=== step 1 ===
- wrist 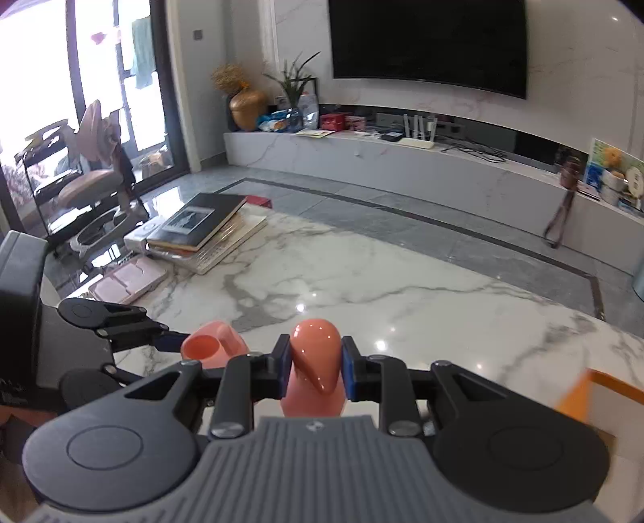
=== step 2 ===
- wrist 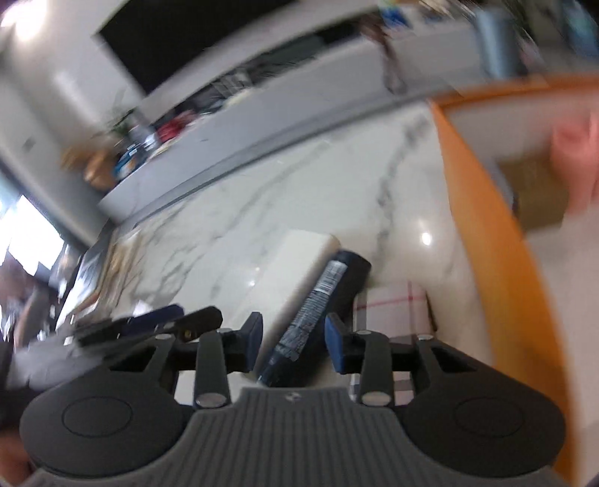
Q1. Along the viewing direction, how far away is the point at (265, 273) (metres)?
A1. I'd estimate 0.27 metres.

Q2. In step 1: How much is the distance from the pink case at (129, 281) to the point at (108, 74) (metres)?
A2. About 2.72 metres apart.

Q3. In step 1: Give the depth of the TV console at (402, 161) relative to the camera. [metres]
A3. Somewhere near 1.56 metres.

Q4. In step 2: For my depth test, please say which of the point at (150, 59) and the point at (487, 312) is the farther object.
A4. The more distant is the point at (150, 59).

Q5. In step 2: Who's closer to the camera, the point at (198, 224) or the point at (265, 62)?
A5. Going with the point at (198, 224).

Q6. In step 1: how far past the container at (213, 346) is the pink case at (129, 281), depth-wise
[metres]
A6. 0.29 metres behind.

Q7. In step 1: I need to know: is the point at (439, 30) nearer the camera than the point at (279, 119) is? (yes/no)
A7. Yes.

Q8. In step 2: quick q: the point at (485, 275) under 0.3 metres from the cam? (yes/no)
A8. Yes.

